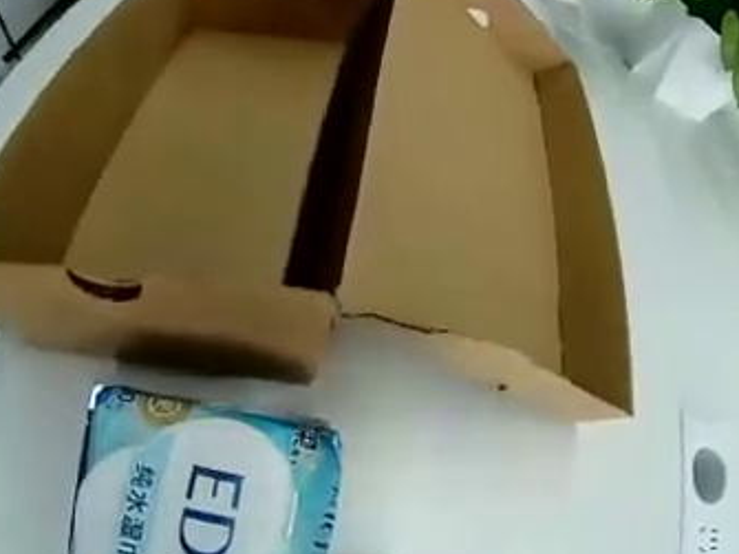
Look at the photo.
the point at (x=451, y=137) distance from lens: 9 inches
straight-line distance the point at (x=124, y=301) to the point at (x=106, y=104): 6 inches
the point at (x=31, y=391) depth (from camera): 7 inches
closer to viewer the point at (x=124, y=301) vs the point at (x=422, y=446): The point at (x=124, y=301)
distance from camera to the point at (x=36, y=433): 7 inches
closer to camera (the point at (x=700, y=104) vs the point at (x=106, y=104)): The point at (x=106, y=104)
